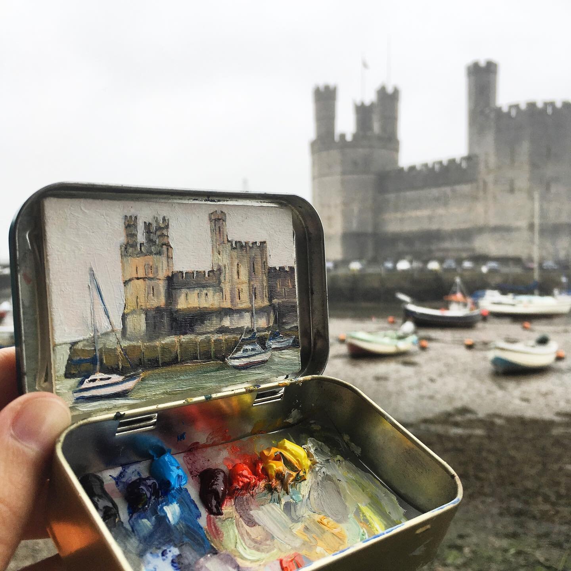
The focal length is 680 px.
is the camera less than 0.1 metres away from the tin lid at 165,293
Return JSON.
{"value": false}
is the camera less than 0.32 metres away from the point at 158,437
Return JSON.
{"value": true}
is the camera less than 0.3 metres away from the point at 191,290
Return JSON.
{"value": true}
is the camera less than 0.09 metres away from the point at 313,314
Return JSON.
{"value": false}
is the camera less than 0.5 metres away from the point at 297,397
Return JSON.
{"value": true}
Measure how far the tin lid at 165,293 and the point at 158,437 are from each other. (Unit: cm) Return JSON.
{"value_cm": 4.3}
